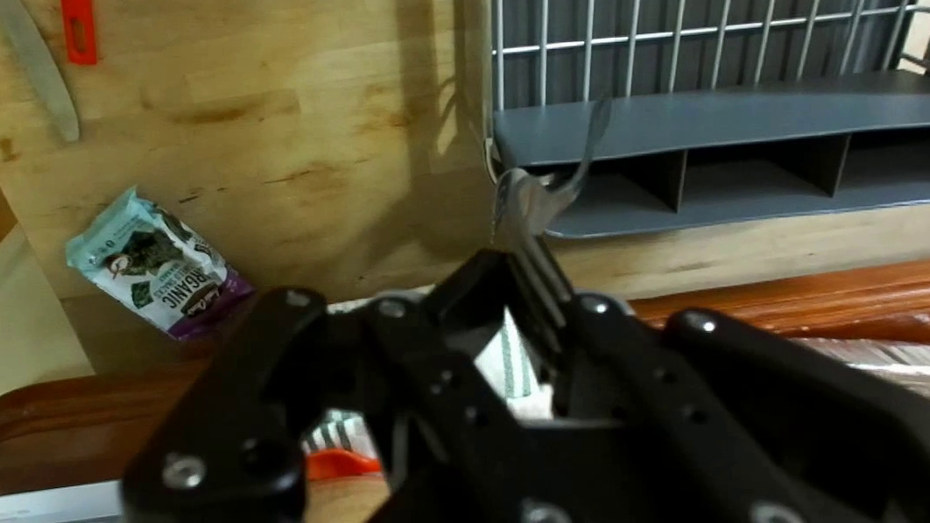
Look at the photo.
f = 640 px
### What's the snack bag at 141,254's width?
About 0.086 metres.

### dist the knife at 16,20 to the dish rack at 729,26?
About 0.502 metres.

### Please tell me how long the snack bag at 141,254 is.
About 0.133 metres.

